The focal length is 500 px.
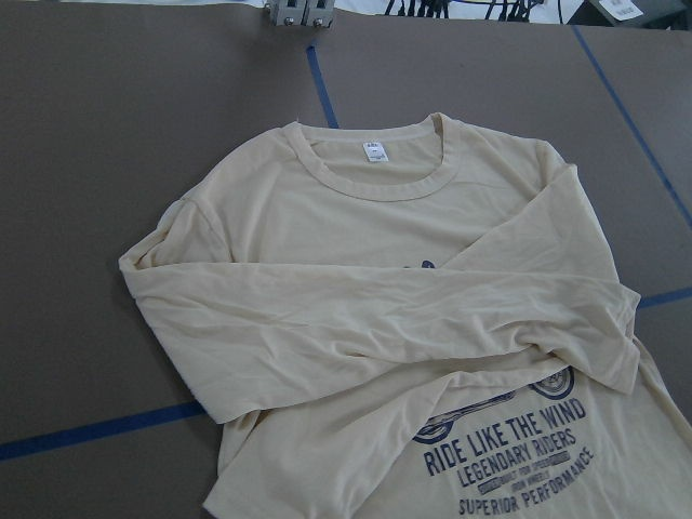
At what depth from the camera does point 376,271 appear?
0.43 m

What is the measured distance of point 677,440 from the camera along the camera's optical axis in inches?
17.42

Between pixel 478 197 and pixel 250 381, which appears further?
pixel 478 197

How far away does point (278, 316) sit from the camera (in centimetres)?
39.1

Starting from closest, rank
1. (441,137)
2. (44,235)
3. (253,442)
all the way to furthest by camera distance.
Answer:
(253,442), (44,235), (441,137)

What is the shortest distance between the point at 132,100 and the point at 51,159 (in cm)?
8.9

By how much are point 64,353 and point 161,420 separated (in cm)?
8.0

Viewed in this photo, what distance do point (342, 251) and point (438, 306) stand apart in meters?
0.10

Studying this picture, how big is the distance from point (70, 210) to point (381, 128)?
0.29 metres

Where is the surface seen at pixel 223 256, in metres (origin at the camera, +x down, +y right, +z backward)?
(-0.005, -0.099, -0.403)

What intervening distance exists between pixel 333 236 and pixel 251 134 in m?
0.12

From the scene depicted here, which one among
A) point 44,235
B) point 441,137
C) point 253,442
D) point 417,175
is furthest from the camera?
point 441,137

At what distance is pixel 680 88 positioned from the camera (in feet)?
2.31

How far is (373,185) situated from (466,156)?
4.64 inches

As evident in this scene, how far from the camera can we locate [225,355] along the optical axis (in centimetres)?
36.7

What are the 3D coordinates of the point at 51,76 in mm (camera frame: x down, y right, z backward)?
(-161, -255, -432)

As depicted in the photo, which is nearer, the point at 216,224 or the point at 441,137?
the point at 216,224

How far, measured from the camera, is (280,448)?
1.142 feet

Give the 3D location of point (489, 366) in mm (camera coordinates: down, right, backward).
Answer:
(86, 119, -419)

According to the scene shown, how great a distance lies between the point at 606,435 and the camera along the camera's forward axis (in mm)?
421

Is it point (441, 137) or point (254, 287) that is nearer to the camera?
point (254, 287)

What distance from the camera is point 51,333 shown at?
0.34 m

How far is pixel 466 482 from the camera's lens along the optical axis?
37.2 cm
